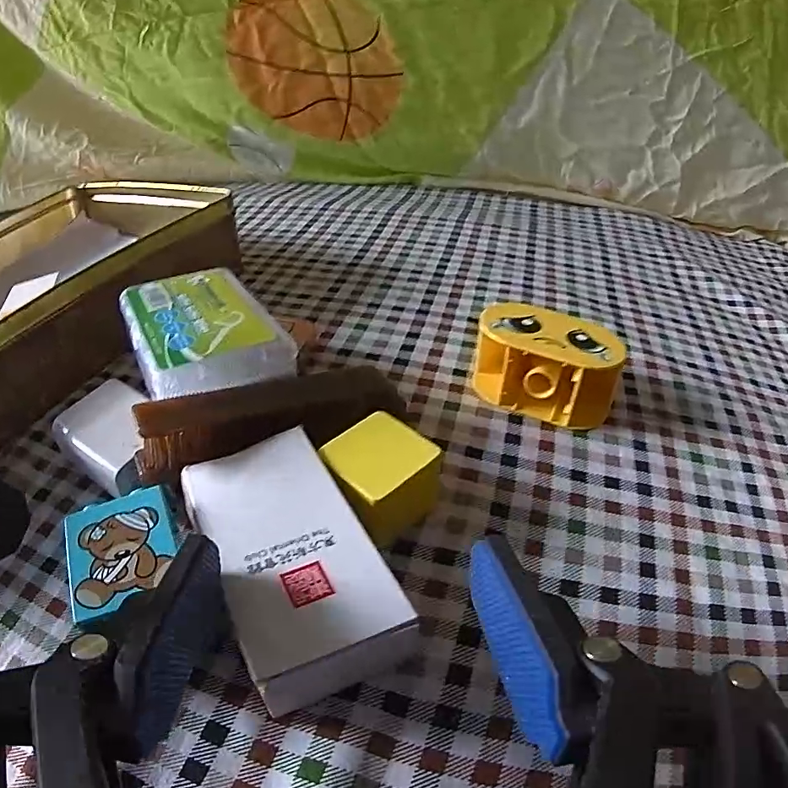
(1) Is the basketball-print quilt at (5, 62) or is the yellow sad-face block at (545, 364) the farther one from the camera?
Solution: basketball-print quilt
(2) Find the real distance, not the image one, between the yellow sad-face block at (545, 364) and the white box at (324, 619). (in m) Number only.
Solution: 0.130
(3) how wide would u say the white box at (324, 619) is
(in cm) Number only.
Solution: 3.8
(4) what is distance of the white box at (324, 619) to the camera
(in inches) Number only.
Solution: 4.4
